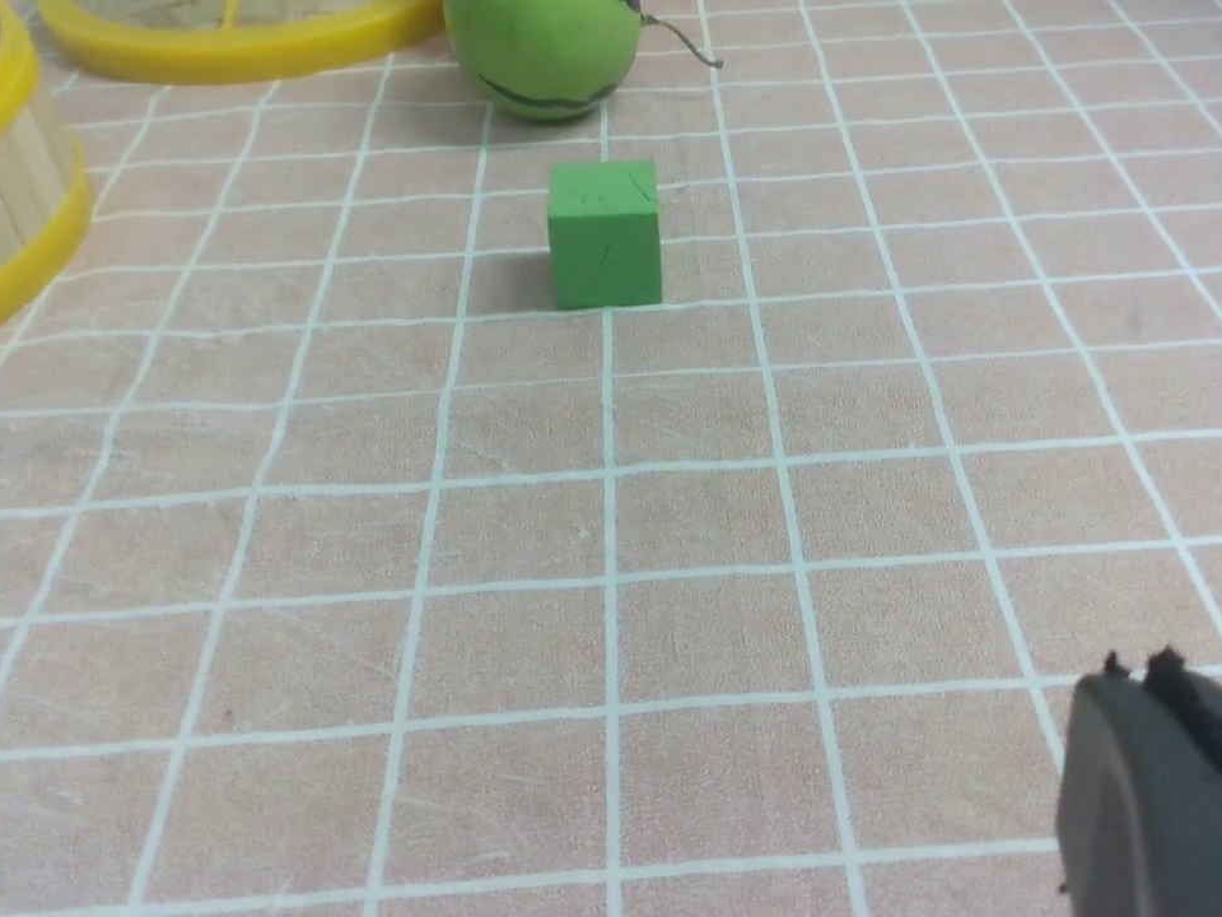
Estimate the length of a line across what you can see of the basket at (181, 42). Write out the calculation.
Actual size ≈ 16.7 cm
Edge pixels: (59, 42), (416, 42)
Size in pixels = 416 - 59 = 357 px
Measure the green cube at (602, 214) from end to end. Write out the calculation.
Actual size ≈ 4.7 cm
Edge pixels: (599, 162), (608, 306)
Size in pixels = sqrt((608 - 599)^2 + (306 - 162)^2) = 144 px
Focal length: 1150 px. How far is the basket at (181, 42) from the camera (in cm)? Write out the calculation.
Depth = focal length * actual size / size in pixels = 1150 * 16.7 / 357 = 53.8 cm
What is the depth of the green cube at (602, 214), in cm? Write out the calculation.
Depth = focal length * actual size / size in pixels = 1150 * 4.7 / 144 = 37.5 cm
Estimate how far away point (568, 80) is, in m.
0.459
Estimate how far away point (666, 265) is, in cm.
40.6
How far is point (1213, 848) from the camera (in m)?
0.084
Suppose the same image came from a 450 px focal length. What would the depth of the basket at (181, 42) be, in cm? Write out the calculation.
Depth = focal length * actual size / size in pixels = 450 * 16.7 / 357 = 21.1 cm
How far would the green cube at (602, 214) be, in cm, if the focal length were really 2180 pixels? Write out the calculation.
Depth = focal length * actual size / size in pixels = 2180 * 4.7 / 144 = 71.2 cm
